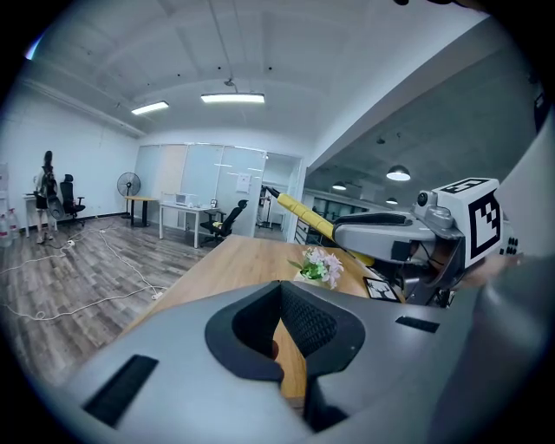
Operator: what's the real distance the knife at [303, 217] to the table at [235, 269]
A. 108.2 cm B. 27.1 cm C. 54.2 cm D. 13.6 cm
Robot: C.
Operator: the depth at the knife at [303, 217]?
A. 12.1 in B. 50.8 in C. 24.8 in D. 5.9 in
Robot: D.
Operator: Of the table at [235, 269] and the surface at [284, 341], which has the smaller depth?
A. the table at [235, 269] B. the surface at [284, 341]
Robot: B.
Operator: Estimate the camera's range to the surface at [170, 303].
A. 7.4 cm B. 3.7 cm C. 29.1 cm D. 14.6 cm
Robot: C.
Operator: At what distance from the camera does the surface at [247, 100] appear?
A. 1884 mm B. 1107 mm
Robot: A.
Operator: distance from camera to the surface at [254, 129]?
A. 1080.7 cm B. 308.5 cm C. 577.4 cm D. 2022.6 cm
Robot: B.
